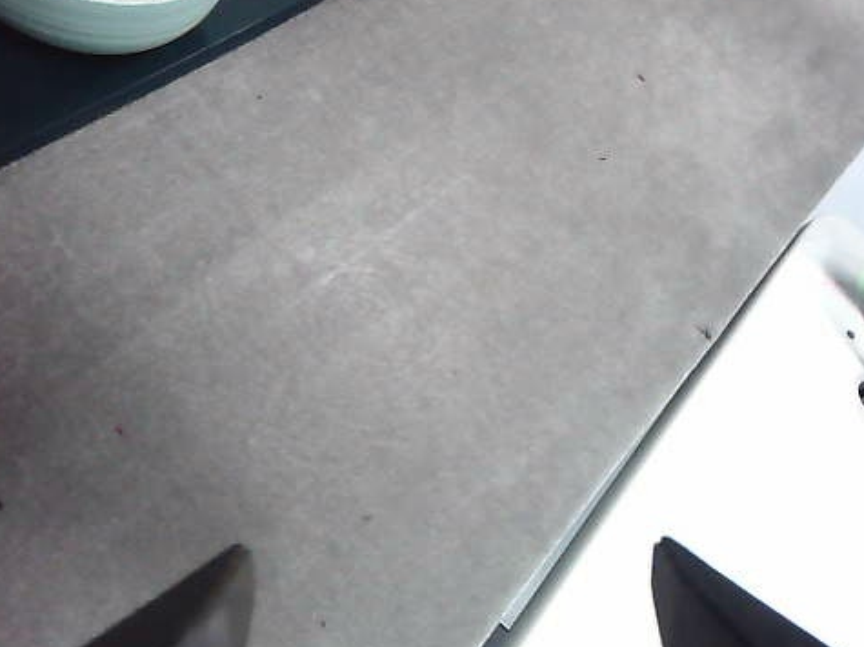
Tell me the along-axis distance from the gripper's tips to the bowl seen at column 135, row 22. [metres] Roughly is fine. 0.21
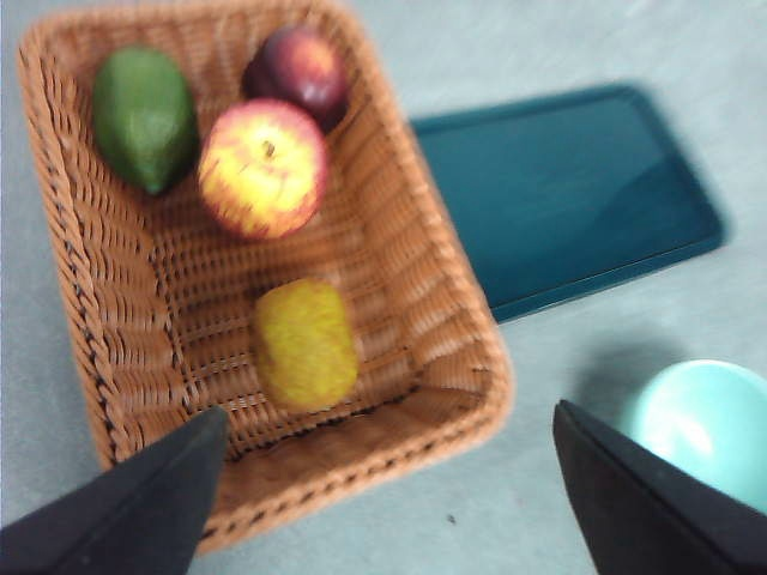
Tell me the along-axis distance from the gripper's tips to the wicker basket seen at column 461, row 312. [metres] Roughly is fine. 0.17
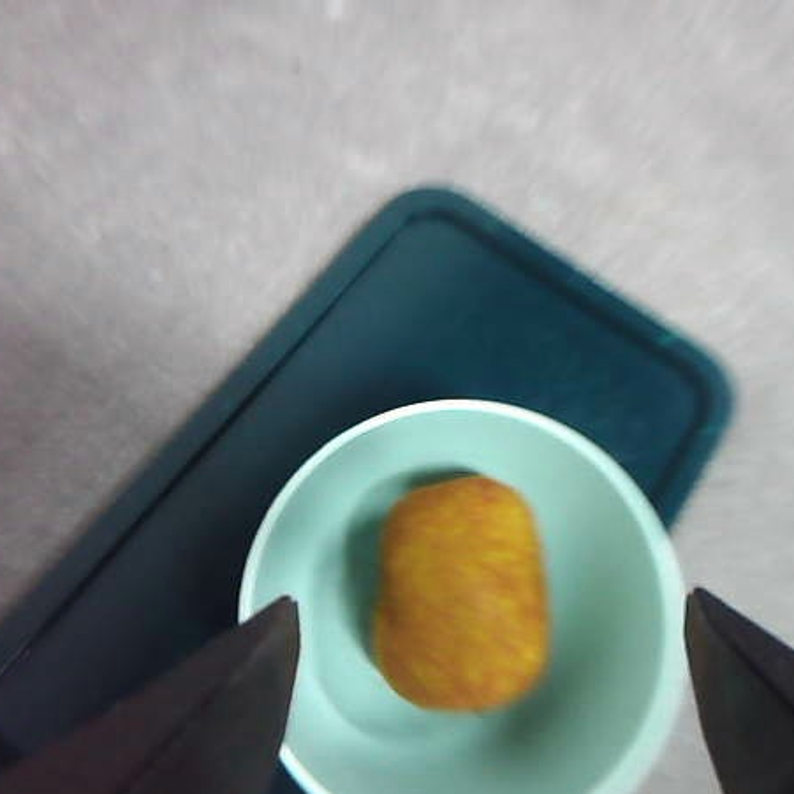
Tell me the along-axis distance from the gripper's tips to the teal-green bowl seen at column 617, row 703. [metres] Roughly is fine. 0.08
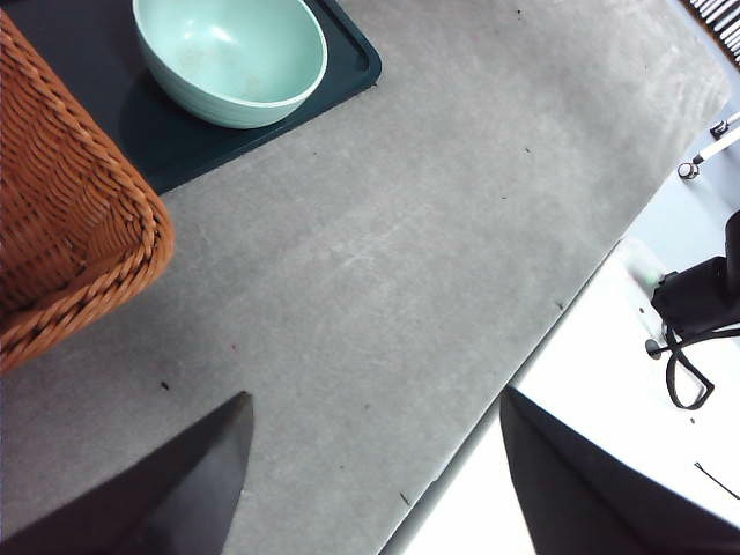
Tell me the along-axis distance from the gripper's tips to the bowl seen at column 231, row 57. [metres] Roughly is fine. 0.32
